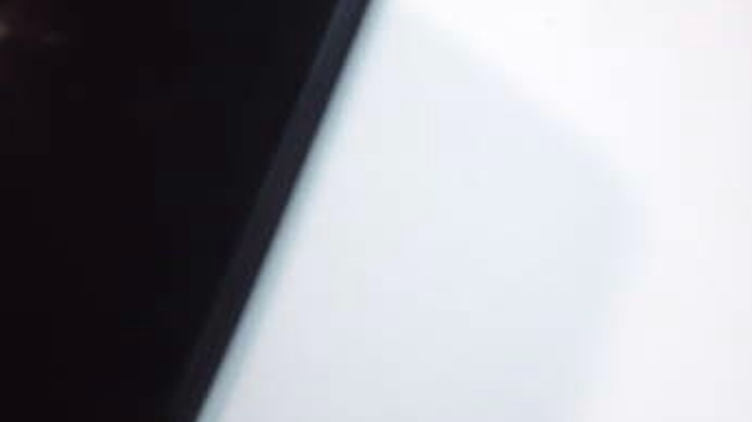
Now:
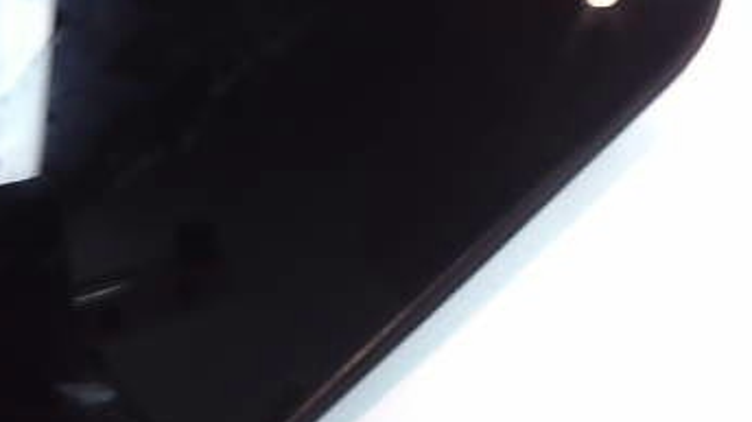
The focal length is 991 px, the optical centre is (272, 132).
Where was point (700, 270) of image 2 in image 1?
[479, 165]
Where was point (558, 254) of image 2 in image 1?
[338, 157]
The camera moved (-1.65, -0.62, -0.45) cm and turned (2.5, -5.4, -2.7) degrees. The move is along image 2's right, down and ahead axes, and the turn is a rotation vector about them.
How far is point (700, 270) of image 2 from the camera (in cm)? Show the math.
In image 1: (479, 165)
Lens distortion: small
Corrected for the turn = (479, 165) rotated by (-2.5, 5.4, 2.7) degrees = (577, 222)
Disparity in x = 577 - 700 = -123 px
Pixels from centre = 577 - 272 = 305 px
Depth = (focal length * move right - pixels from centre * move ahead) / disparity = (991 * (-1.65) - 305 * (-0.45)) / (-123) = (-1635.15 - (-137.25)) / (-123) = -1497.9 / (-123) = 12.2 cm
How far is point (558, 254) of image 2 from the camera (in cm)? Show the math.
In image 1: (338, 157)
Lens distortion: small
Corrected for the turn = (338, 157) rotated by (-2.5, 5.4, 2.7) degrees = (431, 206)
Disparity in x = 431 - 558 = -127 px
Pixels from centre = 431 - 272 = 159 px
Depth = (focal length * move right - pixels from centre * move ahead) / disparity = (991 * (-1.65) - 159 * (-0.45)) / (-127) = (-1635.15 - (-71.55)) / (-127) = -1563.6 / (-127) = 12.3 cm
